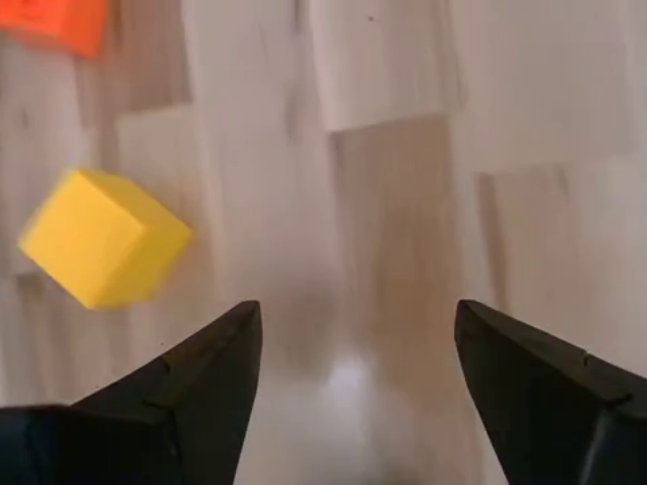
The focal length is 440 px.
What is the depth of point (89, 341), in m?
0.156
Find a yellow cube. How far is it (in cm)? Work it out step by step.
Pixel: (105, 240)
Opposite edges: (49, 198), (158, 282)
Size in pixels = sqrt((158 - 49)**2 + (282 - 198)**2) = 138 px
True size ~ 4.1 cm
Distance = focal length * true size / size in pixels = 440 * 4.1 / 138 = 13.1 cm
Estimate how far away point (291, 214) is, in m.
0.145
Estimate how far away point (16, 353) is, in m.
0.161
